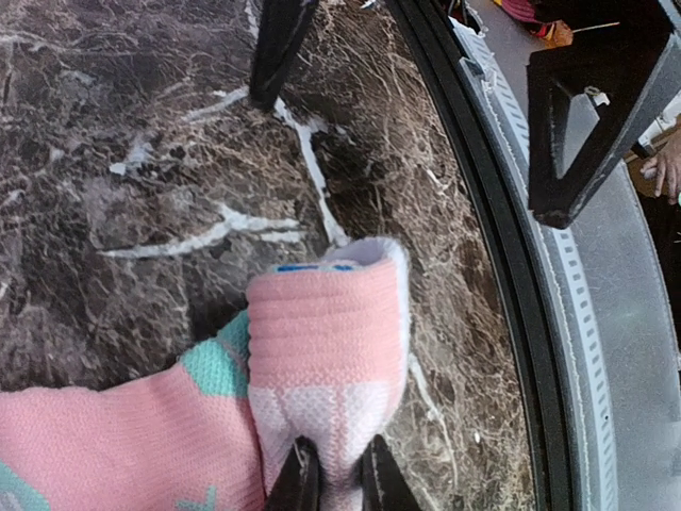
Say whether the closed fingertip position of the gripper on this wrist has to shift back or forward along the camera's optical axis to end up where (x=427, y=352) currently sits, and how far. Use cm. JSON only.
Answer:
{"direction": "forward", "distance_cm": 5.5}

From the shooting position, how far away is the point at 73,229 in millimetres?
96

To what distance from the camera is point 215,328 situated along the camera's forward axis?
0.11 m

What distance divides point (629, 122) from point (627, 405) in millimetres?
299

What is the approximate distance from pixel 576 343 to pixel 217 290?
231 mm

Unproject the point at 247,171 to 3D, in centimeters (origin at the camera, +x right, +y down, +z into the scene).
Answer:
(-3.2, -3.2, 13.3)

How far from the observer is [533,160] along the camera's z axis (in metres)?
0.11

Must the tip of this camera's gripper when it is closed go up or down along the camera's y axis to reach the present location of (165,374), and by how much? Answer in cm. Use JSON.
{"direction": "up", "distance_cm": 2.1}

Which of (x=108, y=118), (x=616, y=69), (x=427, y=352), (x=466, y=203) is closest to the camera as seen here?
(x=616, y=69)

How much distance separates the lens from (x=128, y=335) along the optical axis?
0.10 m

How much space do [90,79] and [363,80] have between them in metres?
0.14

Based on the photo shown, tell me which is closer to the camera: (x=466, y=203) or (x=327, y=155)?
(x=327, y=155)

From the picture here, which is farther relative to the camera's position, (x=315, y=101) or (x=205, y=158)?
(x=315, y=101)

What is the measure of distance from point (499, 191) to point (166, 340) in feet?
0.68

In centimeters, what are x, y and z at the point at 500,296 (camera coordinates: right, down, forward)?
(9.2, 2.1, 18.4)

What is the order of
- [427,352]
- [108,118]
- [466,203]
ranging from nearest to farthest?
[108,118] < [427,352] < [466,203]

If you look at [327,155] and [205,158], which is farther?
[327,155]

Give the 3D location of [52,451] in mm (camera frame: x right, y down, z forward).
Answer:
(-69, 48, 63)

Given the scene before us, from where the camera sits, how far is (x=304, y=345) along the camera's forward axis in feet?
0.28

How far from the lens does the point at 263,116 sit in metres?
0.14

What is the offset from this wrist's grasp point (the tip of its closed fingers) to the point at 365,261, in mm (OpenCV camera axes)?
(7, -53, 10)

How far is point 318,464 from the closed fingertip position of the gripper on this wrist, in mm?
18

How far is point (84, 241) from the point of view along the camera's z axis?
0.319 feet

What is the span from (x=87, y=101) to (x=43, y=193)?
4.1 centimetres

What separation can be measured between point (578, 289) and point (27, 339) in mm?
316

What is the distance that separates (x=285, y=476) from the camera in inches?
2.74

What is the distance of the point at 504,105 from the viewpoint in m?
0.26
